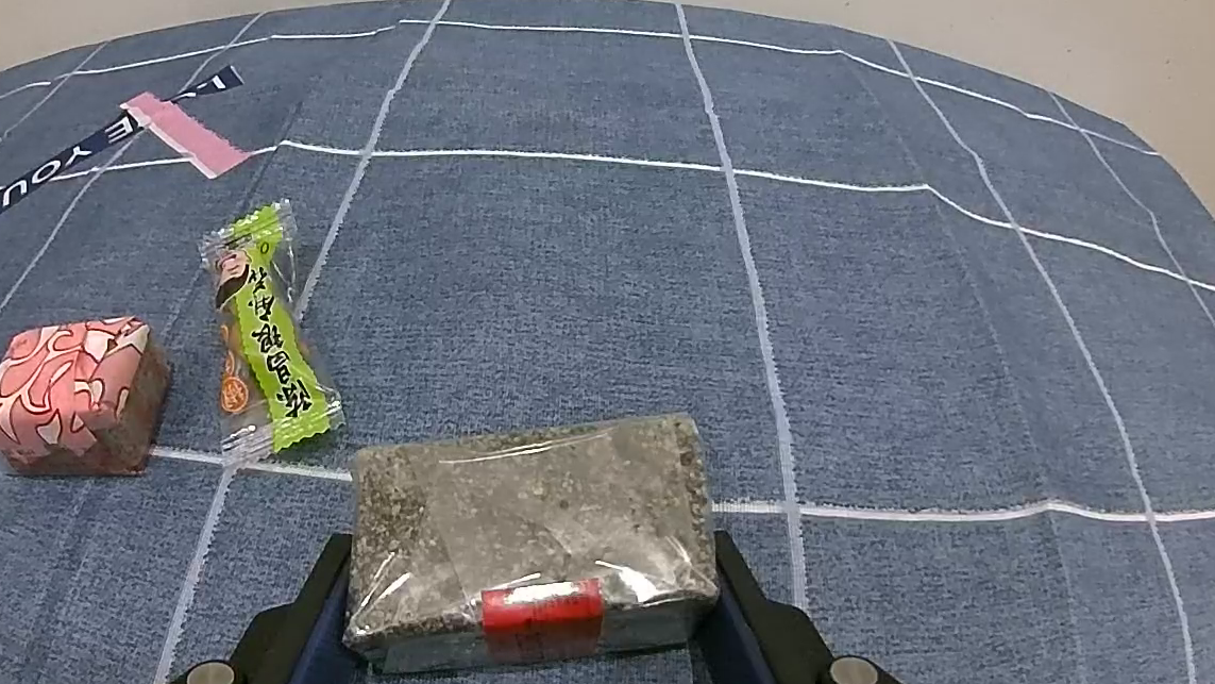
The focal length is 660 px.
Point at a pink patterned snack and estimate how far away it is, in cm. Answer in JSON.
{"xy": [70, 401], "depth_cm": 12.2}
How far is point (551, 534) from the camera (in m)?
0.101
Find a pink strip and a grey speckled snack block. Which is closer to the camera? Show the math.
Pink strip: pixel (212, 156), depth ~ 22.3 cm
Grey speckled snack block: pixel (542, 545), depth ~ 10.0 cm
Comparison: 10.0 < 22.3
Answer: grey speckled snack block
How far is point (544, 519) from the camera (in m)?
0.102
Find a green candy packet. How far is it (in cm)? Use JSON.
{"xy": [276, 396], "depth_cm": 14.2}
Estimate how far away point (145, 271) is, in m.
0.182
